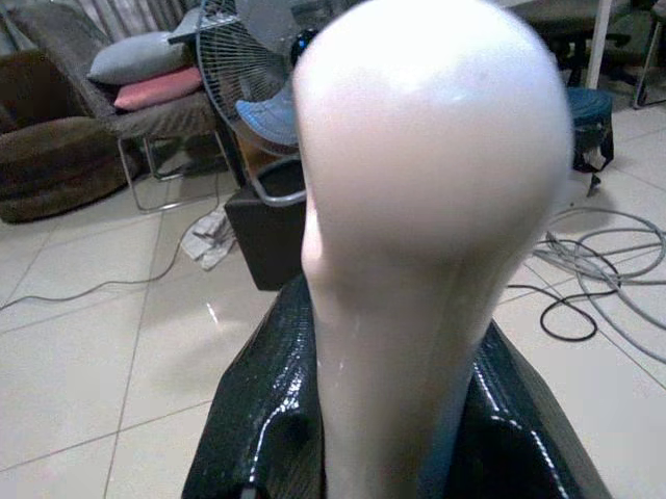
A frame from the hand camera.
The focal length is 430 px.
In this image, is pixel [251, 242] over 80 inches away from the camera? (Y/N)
N

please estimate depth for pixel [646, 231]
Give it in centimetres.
103.0 centimetres

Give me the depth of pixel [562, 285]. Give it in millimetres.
950 millimetres

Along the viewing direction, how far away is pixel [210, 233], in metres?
1.319 metres

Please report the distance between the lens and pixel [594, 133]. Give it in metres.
1.017 metres

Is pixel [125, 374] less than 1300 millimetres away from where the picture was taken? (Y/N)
Y

